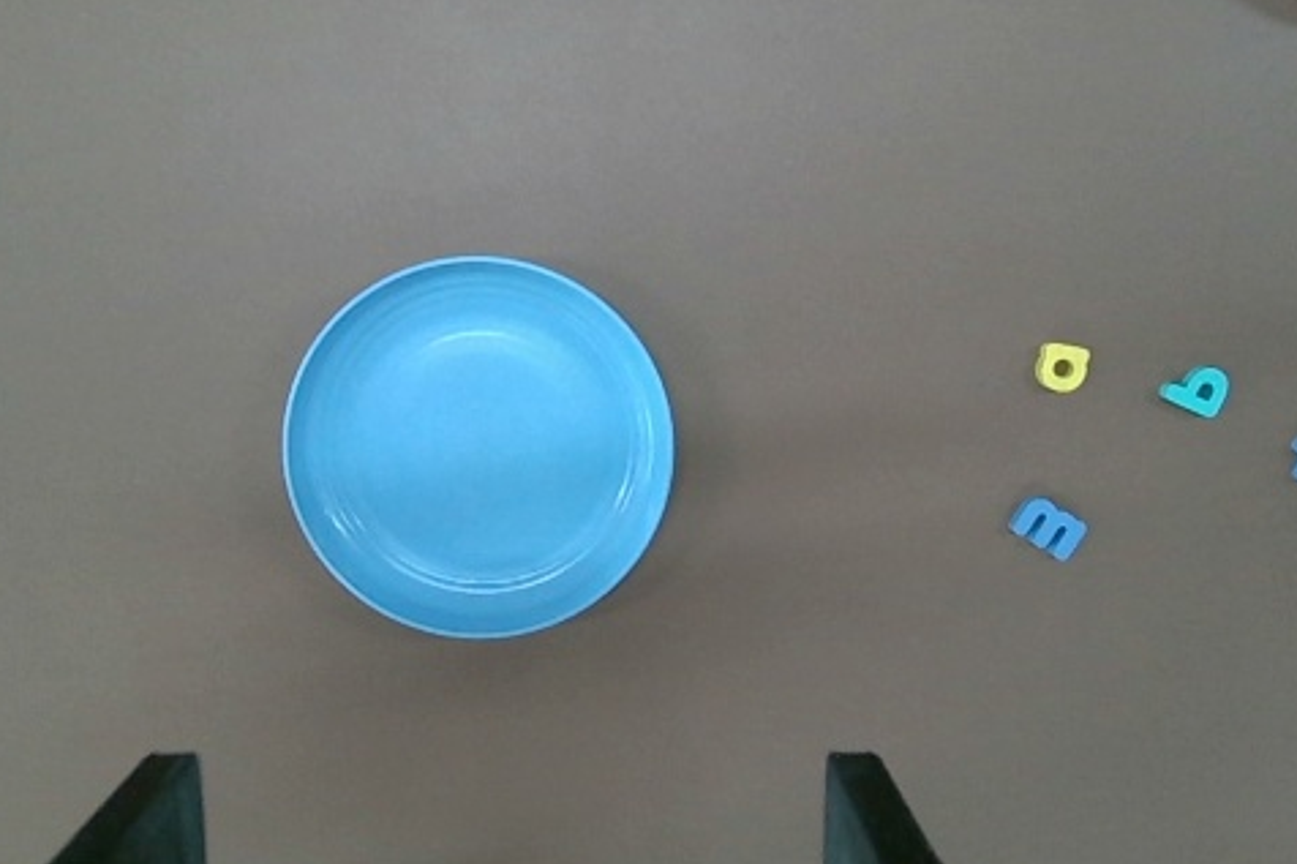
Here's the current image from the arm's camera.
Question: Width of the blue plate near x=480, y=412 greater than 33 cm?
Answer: nope

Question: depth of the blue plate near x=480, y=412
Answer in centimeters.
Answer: 55.2

